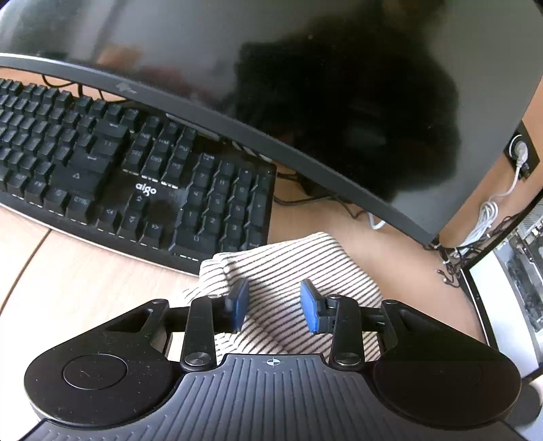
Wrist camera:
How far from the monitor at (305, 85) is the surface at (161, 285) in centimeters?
About 18.6 cm.

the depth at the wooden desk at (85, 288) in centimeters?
About 13.8 cm.

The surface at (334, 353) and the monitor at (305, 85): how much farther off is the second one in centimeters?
About 10.6 cm.

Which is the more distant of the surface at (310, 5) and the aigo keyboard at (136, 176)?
The aigo keyboard at (136, 176).

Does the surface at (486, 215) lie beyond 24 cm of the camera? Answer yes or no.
Yes.

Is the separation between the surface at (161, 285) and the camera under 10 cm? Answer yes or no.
No.

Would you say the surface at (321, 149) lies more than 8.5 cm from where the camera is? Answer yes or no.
Yes.

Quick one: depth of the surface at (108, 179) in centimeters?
About 16.8 cm.

